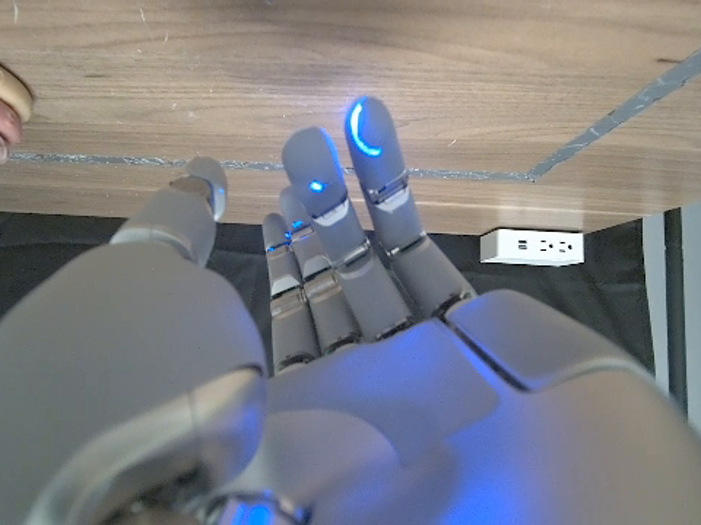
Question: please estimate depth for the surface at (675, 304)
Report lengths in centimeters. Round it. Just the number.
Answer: 50

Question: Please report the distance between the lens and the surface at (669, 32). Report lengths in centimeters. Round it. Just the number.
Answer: 17

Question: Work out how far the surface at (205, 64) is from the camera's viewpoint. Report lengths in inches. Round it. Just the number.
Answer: 8

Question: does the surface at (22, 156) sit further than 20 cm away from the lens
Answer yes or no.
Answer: yes

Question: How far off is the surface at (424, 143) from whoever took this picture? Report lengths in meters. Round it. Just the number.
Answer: 0.28

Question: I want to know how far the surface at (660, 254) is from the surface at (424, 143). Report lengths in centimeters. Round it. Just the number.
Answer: 48

